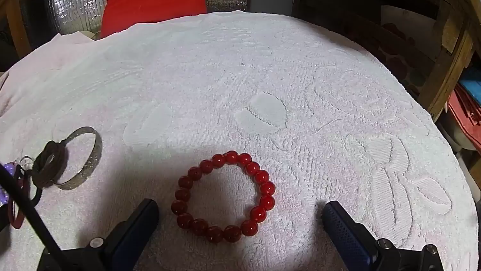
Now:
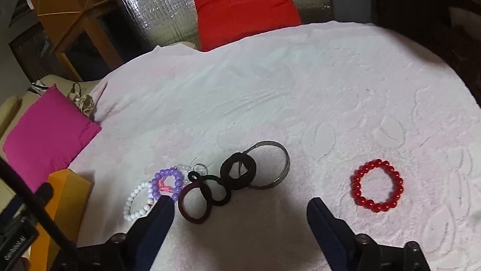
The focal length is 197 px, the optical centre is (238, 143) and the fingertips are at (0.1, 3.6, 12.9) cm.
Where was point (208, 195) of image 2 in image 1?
[25, 193]
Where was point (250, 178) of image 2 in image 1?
[54, 174]
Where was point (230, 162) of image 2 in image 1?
[45, 154]
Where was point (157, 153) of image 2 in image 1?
[13, 147]
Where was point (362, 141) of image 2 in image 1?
[214, 126]
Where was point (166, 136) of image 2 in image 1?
[24, 128]
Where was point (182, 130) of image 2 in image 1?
[34, 120]
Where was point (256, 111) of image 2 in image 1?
[94, 94]
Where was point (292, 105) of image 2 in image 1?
[134, 84]
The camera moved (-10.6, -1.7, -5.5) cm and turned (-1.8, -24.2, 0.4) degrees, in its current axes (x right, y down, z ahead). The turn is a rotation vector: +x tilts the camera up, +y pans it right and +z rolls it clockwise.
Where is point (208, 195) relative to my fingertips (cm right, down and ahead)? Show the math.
Same point in image 1: (25, 193)
Lens distortion: too large to triangulate
Depth by eye ≈ 22.4 cm
Right of the camera ≈ -3.6 cm
Down from the camera ≈ 6.1 cm
From the fingertips = (right, down, depth) − fingertips = (-3.6, 6.1, 22.4) − (0.1, 3.6, 12.9) = (-3.7, 2.5, 9.5) cm
Would the fingertips close on that exact spot? no
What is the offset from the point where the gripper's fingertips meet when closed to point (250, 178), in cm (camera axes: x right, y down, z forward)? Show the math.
Same point in image 1: (54, 174)
Lens distortion: too large to triangulate
Depth by eye ≈ 21.6 cm
Right of the camera = (x − centre x) × depth / focal length = (250 − 238) × 21.6 / 197 = 1.3 cm
Down from the camera = (y − centre y) × depth / focal length = (178 − 143) × 21.6 / 197 = 3.8 cm
From the fingertips = (right, down, depth) − fingertips = (1.3, 3.8, 21.6) − (0.1, 3.6, 12.9) = (1.2, 0.2, 8.7) cm
Would the fingertips close on that exact spot? no
